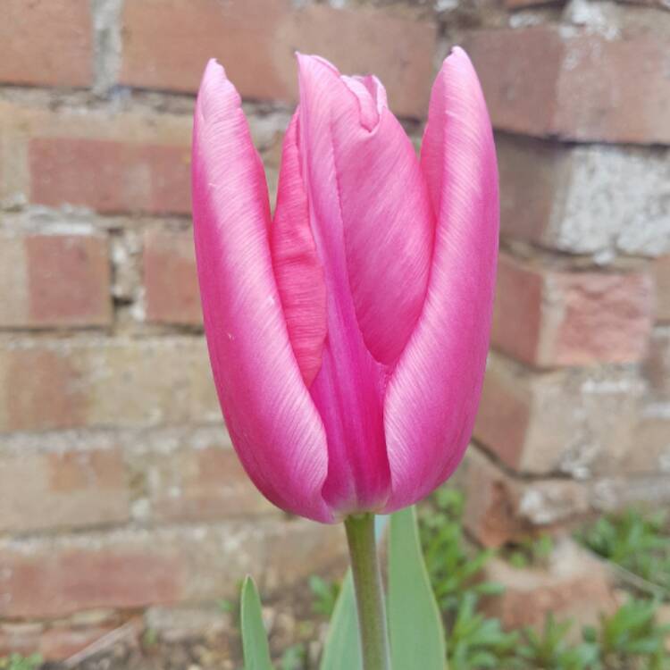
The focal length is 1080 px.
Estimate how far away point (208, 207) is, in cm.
15.5
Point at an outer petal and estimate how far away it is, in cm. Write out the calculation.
Position in the image: (452, 291)
Opposite edges: (423, 495), (466, 55)
Size in pixels = sqrt((466 - 423)**2 + (495 - 55)**2) = 442 px
Actual size ~ 6.5 cm
Distance = focal length * actual size / size in pixels = 1080 * 6.5 / 442 = 15.9 cm
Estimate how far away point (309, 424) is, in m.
0.159
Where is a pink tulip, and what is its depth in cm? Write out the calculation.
Position in the image: (347, 288)
Opposite edges: (343, 516), (350, 77)
Size in pixels = sqrt((350 - 343)**2 + (516 - 77)**2) = 439 px
Actual size ~ 6.4 cm
Distance = focal length * actual size / size in pixels = 1080 * 6.4 / 439 = 15.7 cm
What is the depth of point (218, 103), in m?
0.156
